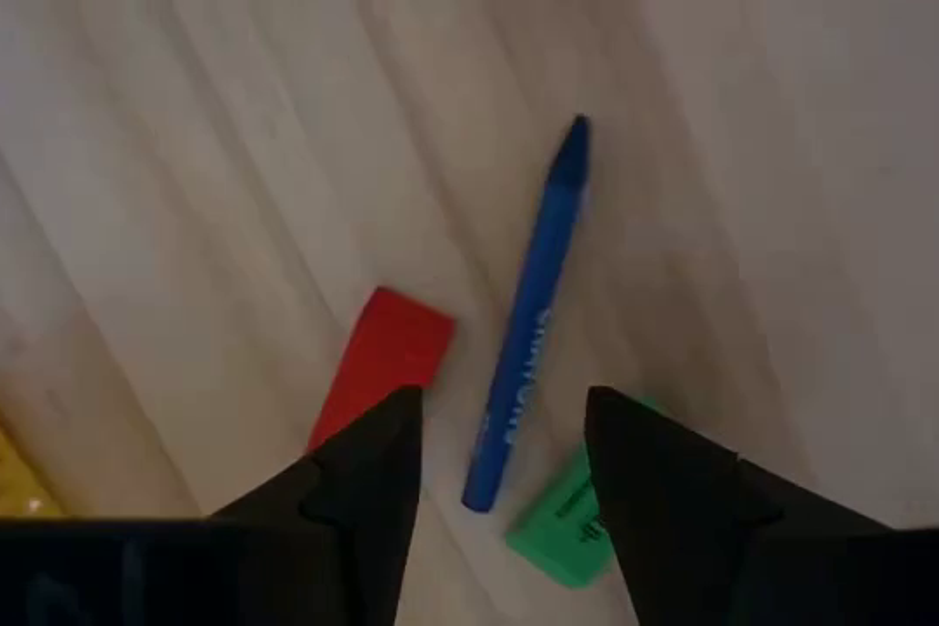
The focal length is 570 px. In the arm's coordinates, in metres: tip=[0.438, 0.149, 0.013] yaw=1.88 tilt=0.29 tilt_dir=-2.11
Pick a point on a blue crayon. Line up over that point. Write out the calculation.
Blue crayon: pixel (526, 322)
Where the gripper would land: (523, 396)
Gap right in the picture ~ 0.000 m
Gap up in the picture ~ 0.017 m
Picture right, in the arm's axes = (cos(yaw), sin(yaw)) = (cos(1.88), sin(1.88)) = (-0.304, 0.953)
Picture up, in the arm's axes = (-sin(yaw), cos(yaw)) = (-0.953, -0.304)
Move = gap right * picture right + gap up * picture up = 0.000 * (-0.304, 0.953) + 0.017 * (-0.953, -0.304) = (-0.016, -0.005) m
New position = tip + move = (0.438, 0.149) + (-0.016, -0.005) = (0.422, 0.144) m
Length of the move = sqrt((-0.016)**2 + (-0.005)**2) = 0.017 m
Already lined up (within 0.02 m)? 0.017 < 0.02, so yes
